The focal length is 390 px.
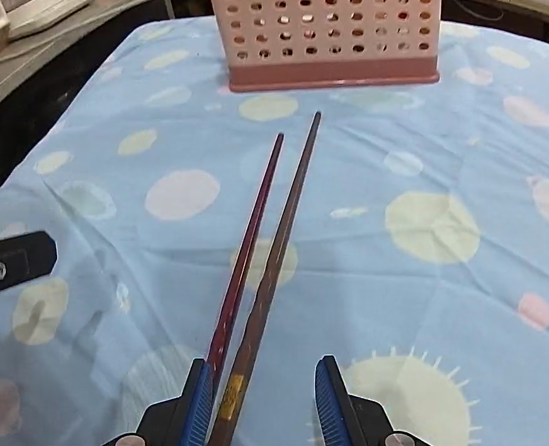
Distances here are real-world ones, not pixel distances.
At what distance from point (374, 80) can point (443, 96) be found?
0.058 meters

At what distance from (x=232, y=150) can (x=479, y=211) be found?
0.163 m

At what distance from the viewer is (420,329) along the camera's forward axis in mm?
158

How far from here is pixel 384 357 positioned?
0.152 metres

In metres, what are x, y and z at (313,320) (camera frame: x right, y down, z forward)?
(0.017, 0.043, 0.169)

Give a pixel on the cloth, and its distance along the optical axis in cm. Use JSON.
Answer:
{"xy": [543, 154], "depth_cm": 22.7}

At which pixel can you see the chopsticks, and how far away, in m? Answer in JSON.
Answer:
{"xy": [270, 280], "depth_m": 0.187}

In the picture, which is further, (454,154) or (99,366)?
(454,154)

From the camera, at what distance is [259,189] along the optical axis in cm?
23.2

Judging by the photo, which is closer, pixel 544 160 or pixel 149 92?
pixel 544 160

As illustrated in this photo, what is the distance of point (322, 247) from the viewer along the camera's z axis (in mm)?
197

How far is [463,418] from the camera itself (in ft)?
0.421

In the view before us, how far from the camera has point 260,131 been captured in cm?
27.6

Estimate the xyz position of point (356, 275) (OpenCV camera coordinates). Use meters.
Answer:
(0.039, 0.025, 0.182)

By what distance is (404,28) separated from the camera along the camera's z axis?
10.75 inches

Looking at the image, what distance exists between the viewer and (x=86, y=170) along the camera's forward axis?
28.2 cm

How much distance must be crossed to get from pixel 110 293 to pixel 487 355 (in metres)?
0.190

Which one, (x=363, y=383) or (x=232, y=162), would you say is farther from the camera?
(x=232, y=162)

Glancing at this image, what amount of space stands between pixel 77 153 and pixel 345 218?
0.776 feet
